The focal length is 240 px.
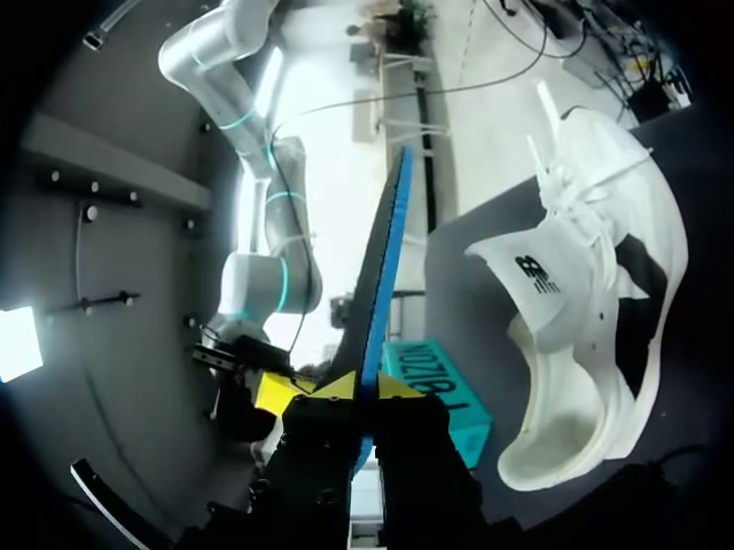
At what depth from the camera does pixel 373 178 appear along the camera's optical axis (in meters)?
2.99

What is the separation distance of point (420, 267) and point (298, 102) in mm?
3173

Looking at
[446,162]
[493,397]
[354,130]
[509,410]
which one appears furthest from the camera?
[354,130]

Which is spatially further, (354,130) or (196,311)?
(354,130)

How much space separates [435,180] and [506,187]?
1.72 metres

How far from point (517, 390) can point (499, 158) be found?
1.74m

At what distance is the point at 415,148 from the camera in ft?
9.92

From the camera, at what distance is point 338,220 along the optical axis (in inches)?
118.88

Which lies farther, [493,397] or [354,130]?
[354,130]

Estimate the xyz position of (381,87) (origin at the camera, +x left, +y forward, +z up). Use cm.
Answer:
(-17.7, 245.8, 256.9)

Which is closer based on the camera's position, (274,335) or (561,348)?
(561,348)

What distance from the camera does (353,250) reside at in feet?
9.99

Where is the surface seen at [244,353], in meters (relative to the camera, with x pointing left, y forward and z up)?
(0.117, 0.202, -0.069)

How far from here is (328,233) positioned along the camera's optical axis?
3.03 metres

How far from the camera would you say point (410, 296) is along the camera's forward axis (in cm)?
312.9

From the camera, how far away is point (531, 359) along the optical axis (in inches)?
5.30

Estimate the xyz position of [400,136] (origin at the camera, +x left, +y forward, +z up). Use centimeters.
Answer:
(-42.5, 272.1, 186.7)

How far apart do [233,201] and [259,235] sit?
61.6 centimetres

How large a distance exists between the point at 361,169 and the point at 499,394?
315.7 centimetres

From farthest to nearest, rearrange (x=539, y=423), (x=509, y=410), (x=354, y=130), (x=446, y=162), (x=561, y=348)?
(x=354, y=130)
(x=446, y=162)
(x=509, y=410)
(x=539, y=423)
(x=561, y=348)

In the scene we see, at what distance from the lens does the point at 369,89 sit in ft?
9.50

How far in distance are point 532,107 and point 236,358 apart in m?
1.71

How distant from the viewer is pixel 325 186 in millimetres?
2993
